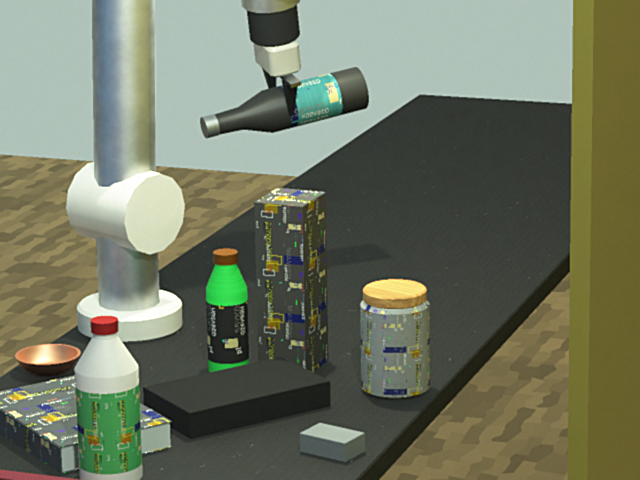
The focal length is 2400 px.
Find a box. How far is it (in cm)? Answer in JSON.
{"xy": [237, 396], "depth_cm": 278.3}
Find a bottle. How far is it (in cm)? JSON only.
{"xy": [108, 407], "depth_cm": 257.9}
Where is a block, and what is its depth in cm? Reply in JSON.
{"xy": [332, 442], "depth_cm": 266.6}
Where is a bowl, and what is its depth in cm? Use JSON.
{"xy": [48, 359], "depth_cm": 300.3}
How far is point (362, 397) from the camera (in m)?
2.869
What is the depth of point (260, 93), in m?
3.263
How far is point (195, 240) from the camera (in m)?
6.960
